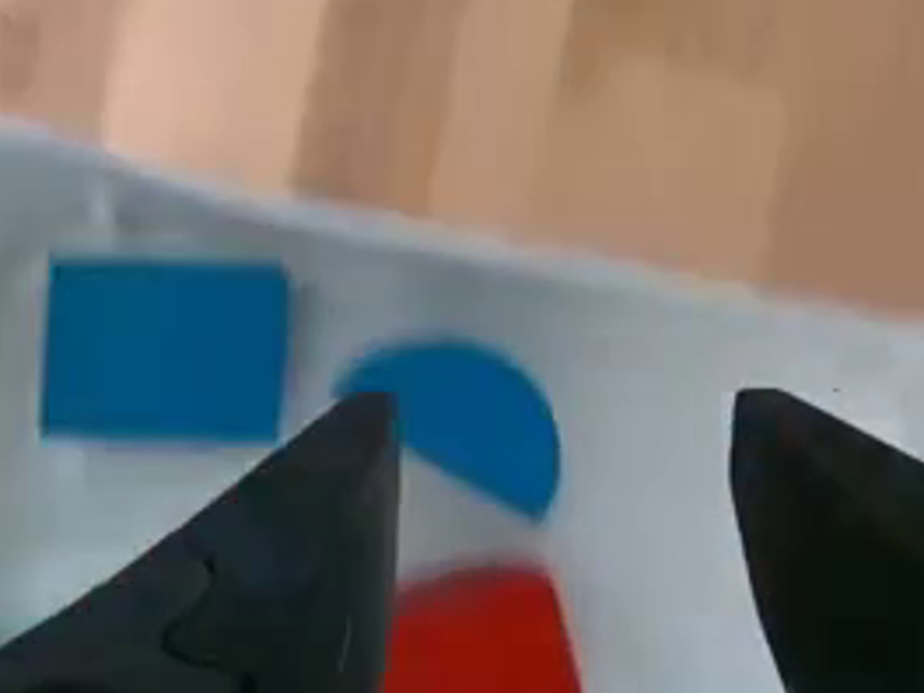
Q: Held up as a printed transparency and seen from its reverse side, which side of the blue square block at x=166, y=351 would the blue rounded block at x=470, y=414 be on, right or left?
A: left
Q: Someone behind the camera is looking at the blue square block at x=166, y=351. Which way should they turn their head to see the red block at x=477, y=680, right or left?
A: right
